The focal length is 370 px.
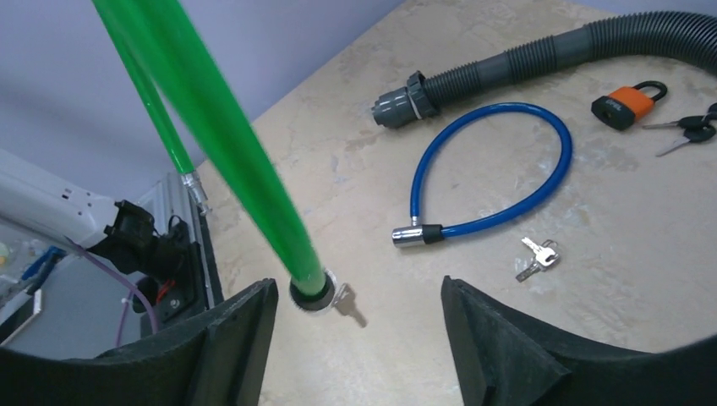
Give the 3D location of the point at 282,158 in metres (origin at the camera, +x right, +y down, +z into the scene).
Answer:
(-0.154, -0.091, 0.688)

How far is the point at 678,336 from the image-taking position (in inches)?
11.77

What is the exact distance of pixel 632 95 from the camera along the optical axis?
409mm

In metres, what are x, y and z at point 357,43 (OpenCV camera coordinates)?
(-0.016, -0.353, 0.789)

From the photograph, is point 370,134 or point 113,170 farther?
point 113,170

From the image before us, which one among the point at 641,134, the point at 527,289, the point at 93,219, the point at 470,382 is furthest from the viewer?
the point at 93,219

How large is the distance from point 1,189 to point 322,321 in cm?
41.6

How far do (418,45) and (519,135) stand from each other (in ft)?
1.029

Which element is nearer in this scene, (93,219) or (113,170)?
(93,219)

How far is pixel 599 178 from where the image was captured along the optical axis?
0.398 meters

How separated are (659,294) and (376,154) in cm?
38.8

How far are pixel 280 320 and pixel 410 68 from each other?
1.558ft

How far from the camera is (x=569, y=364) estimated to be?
0.199 feet

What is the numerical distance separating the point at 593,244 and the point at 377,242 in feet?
0.805

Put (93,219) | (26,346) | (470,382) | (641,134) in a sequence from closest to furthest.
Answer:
1. (470,382)
2. (641,134)
3. (93,219)
4. (26,346)

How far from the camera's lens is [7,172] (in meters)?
0.438

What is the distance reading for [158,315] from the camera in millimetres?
593

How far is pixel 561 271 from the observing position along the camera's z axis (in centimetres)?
36.6

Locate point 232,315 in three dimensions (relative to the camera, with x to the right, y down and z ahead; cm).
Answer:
(-3.8, 3.1, 10.4)

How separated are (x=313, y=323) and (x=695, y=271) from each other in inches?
15.58

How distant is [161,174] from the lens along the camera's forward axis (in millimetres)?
843

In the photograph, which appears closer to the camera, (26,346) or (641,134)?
(641,134)

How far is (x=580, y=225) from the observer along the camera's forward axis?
381mm
